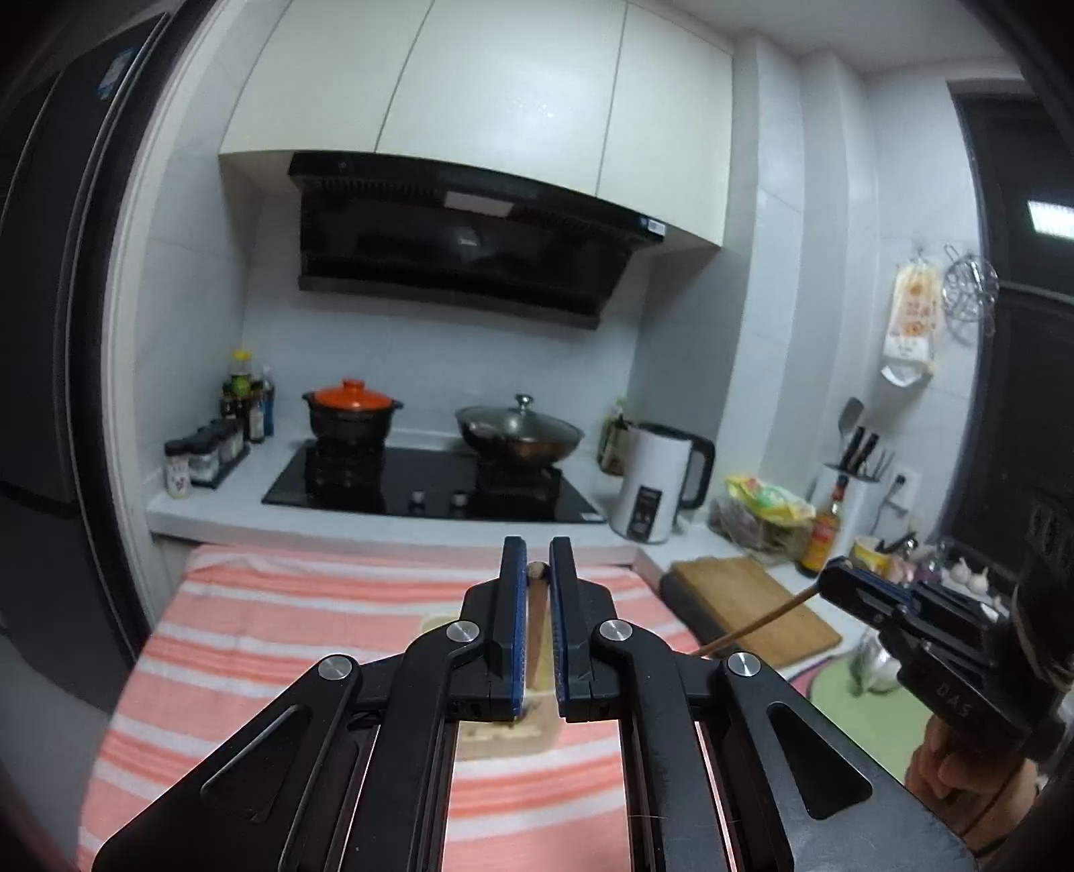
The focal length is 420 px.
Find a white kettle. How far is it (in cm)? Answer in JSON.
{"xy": [650, 501], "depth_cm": 83.3}
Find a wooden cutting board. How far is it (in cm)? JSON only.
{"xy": [736, 588], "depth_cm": 66.9}
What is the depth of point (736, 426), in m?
0.958
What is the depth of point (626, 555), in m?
0.843
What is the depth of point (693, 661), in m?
0.081
